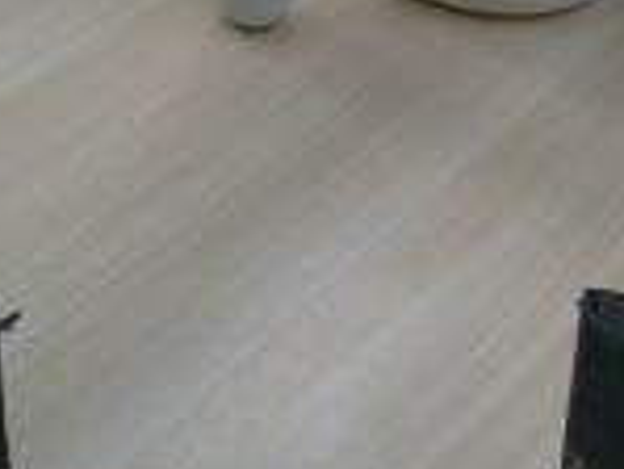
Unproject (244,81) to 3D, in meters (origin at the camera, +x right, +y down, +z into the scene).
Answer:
(-0.015, -0.032, 0.195)

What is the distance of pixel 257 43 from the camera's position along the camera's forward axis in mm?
203

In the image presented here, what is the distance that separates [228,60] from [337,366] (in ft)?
0.262

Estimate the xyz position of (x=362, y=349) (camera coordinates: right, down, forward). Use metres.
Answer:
(0.008, 0.019, 0.154)

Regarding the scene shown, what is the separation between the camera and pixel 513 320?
0.525 ft

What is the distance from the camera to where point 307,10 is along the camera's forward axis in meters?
0.212

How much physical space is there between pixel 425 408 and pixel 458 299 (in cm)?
2.3

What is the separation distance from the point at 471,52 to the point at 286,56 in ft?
0.133

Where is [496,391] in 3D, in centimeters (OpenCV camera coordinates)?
(3.0, 2.6, 15.0)

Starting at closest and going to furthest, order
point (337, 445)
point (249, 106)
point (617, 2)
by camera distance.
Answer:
1. point (337, 445)
2. point (249, 106)
3. point (617, 2)

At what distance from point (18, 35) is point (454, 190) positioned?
101 millimetres

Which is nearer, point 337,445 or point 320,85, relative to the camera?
point 337,445

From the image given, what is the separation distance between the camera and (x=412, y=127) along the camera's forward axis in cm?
18.9

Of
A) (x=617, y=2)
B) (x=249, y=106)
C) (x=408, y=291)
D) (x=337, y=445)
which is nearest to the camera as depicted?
(x=337, y=445)

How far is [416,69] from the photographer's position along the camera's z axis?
0.201 metres

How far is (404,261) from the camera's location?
0.166m

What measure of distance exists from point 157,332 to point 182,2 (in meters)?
0.092

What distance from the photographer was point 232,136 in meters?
0.184

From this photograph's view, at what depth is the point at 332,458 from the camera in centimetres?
14.0

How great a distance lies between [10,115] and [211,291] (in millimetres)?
61

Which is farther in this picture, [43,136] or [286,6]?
[286,6]

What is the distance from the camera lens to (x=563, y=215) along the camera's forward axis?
6.95 inches

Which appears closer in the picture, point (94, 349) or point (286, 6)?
point (94, 349)
